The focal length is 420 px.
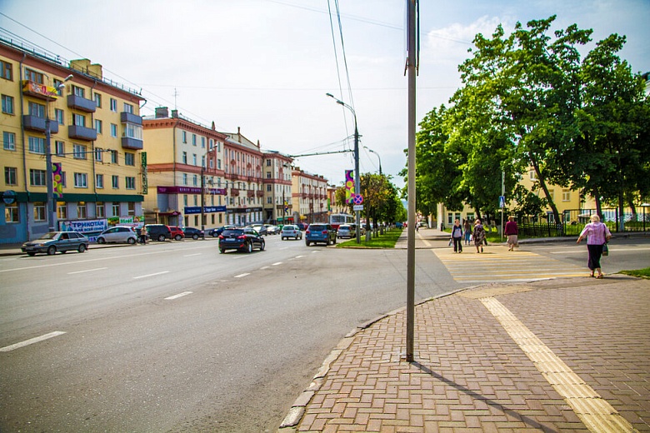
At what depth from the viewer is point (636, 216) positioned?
30969 mm

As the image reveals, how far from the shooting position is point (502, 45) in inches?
1120

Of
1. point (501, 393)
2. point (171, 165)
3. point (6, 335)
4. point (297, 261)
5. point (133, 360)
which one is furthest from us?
point (171, 165)

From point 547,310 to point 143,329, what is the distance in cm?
674

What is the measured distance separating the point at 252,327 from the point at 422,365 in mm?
3171

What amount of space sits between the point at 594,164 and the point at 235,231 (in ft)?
73.7

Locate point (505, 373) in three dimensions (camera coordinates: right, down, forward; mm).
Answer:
(1887, 1643, 4352)

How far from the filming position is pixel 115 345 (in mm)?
5867

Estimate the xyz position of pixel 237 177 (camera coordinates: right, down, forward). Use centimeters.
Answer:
(-1525, -679, 7288)

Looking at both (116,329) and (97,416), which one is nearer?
(97,416)

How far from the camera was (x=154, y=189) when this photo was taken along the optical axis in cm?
5447

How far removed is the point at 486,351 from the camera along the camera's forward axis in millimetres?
5043

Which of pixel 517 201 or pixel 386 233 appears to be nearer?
pixel 517 201

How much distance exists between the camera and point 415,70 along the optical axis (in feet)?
15.8

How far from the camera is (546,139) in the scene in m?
25.7

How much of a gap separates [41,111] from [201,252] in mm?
23675

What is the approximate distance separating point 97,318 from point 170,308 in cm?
134

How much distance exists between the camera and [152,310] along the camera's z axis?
819 cm

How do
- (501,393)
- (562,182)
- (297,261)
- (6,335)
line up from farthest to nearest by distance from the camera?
(562,182) > (297,261) > (6,335) > (501,393)

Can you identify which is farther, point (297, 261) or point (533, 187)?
point (533, 187)

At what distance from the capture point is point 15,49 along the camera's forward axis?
32844 mm

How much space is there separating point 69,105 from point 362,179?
93.5ft

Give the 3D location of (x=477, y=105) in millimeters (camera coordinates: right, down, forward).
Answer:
(10570, -7732, 28922)
